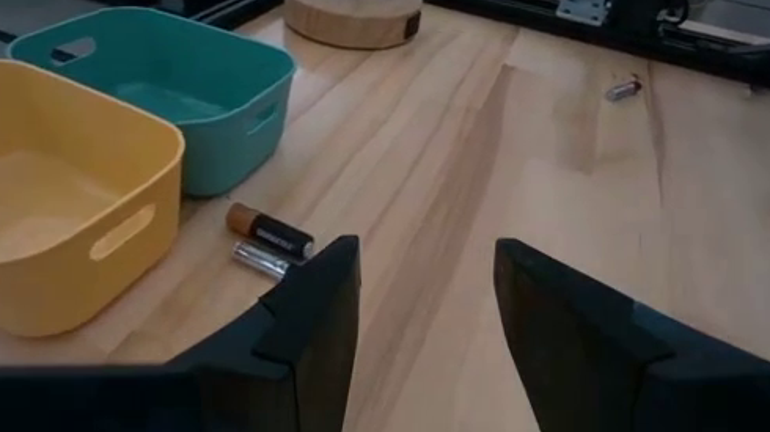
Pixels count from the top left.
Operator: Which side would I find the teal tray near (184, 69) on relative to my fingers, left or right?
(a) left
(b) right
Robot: (a)
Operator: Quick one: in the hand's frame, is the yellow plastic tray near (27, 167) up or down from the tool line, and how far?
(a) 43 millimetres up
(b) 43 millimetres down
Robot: (b)
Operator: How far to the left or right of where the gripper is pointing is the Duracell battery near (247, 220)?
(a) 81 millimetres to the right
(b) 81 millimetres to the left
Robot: (b)
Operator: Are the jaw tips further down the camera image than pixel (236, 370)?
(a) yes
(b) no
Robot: (b)
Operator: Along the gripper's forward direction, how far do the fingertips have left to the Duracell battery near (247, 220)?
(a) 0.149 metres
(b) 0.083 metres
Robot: (a)
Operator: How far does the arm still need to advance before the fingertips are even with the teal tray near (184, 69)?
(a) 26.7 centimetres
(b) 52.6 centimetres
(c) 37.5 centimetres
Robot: (a)
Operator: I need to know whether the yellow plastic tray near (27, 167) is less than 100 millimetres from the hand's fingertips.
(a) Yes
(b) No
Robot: (b)
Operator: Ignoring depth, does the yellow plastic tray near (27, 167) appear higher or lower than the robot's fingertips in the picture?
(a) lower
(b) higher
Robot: (b)
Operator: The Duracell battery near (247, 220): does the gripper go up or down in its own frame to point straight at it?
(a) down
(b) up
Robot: (a)
